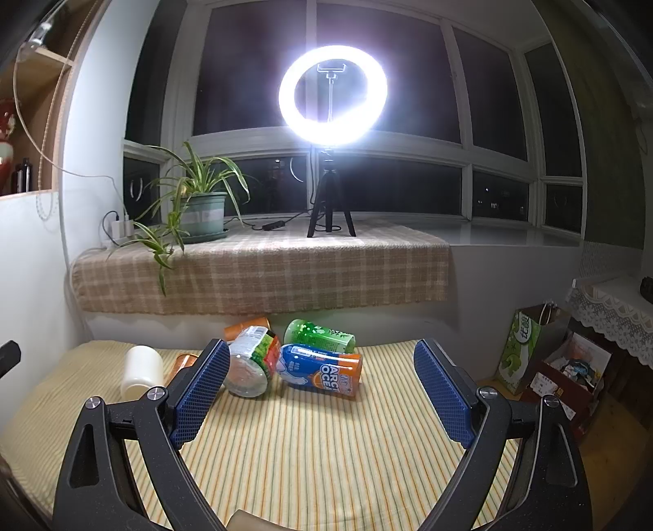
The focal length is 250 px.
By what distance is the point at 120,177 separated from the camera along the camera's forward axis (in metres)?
0.61

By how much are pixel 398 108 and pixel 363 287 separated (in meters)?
1.15

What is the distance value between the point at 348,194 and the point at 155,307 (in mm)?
1015

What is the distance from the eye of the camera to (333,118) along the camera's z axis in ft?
1.59

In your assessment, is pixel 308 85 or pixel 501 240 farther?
pixel 308 85

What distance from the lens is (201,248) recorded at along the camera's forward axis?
44.8 cm

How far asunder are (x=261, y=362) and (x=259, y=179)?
104.3 centimetres

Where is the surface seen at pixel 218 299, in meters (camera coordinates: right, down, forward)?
(-0.200, 0.055, 0.460)

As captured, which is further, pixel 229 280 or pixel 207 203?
pixel 207 203

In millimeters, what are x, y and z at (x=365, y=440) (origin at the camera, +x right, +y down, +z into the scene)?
(54, 208, 256)

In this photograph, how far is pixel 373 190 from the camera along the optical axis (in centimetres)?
121.8

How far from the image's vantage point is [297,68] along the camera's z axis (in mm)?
455

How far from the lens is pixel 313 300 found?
0.48m

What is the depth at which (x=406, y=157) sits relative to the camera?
1167 millimetres

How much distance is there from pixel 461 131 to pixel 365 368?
4.748 feet

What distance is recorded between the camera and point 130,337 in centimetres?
46.0

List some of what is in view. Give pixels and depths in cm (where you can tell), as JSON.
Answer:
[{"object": "checked-cloth sill", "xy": [261, 265], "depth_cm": 45.0}, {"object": "ring light", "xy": [333, 93]}, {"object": "potted plant", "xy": [202, 213], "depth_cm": 52.9}, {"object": "clear bottle", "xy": [250, 360]}, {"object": "green bottle", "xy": [320, 334], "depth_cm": 40.9}, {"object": "blue-orange bottle", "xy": [322, 368], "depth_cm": 33.0}]

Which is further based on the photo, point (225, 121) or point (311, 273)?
point (225, 121)
